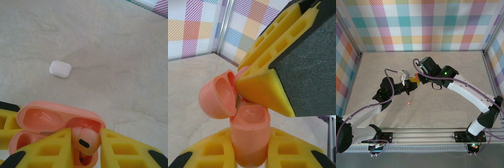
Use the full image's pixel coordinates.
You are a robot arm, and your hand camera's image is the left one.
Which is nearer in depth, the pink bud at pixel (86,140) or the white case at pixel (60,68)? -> the pink bud
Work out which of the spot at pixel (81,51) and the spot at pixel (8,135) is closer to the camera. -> the spot at pixel (8,135)
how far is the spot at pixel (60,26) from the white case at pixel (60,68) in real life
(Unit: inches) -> 6.4 inches
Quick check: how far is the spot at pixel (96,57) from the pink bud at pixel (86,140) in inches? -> 14.2 inches
